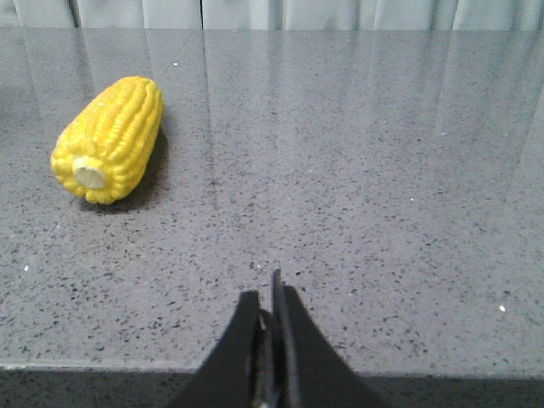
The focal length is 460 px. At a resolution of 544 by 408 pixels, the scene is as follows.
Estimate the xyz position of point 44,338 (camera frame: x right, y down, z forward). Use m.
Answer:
(-0.095, 0.056, 0.191)

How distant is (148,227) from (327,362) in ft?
0.645

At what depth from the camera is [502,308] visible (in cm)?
21.1

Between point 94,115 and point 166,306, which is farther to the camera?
point 94,115

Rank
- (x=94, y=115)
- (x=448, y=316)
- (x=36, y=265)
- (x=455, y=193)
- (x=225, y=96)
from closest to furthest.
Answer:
(x=448, y=316), (x=36, y=265), (x=94, y=115), (x=455, y=193), (x=225, y=96)

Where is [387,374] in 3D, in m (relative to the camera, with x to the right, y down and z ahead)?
(0.044, 0.066, 0.180)

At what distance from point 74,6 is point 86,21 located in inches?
1.03

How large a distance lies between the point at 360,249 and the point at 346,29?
56.4 centimetres

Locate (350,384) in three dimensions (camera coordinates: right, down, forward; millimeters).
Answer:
(12, 28, 73)

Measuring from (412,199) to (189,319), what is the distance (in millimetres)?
162

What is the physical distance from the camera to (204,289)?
218 millimetres

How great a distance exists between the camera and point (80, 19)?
0.712 meters

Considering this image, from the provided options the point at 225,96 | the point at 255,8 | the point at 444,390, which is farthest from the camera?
the point at 255,8

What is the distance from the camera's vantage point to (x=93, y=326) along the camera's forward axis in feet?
0.645

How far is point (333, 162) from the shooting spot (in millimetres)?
332

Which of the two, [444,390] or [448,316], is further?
[448,316]

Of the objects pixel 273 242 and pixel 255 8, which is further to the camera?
pixel 255 8

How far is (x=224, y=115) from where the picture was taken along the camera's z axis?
40.6 cm

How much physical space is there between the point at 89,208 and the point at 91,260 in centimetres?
5.3

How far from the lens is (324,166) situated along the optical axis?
1.071 feet

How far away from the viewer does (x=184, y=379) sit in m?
0.180

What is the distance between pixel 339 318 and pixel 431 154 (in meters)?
0.189

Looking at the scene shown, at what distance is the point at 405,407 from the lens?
0.610 ft
